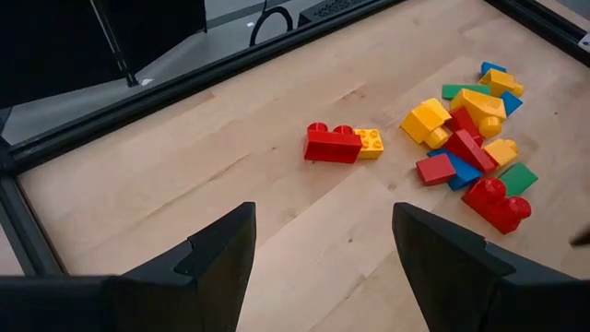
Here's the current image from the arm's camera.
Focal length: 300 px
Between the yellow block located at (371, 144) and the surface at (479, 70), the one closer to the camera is the yellow block located at (371, 144).
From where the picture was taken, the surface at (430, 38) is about 53.6 cm away.
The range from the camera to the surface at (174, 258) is 6.6 cm.
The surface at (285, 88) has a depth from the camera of 41.6 cm.
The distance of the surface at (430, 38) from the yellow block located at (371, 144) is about 30.8 cm.
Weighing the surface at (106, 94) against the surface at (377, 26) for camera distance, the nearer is the surface at (377, 26).
